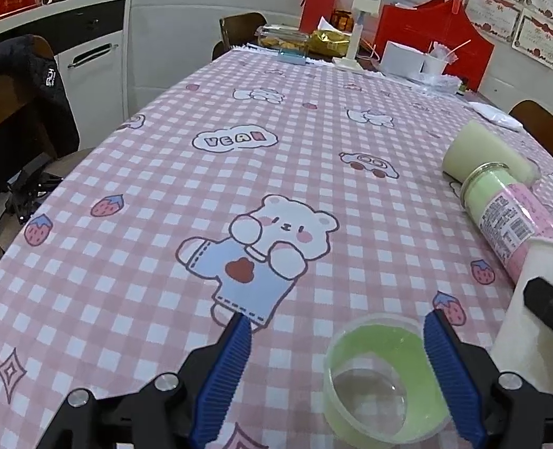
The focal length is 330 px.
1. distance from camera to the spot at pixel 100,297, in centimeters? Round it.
About 18 cm
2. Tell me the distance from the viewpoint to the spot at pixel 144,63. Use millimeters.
About 1257 mm
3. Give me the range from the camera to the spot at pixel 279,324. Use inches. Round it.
About 7 in
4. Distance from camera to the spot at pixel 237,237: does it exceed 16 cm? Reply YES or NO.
YES
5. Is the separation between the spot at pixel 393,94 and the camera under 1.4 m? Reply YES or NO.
YES
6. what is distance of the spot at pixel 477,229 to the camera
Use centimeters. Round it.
About 28 cm
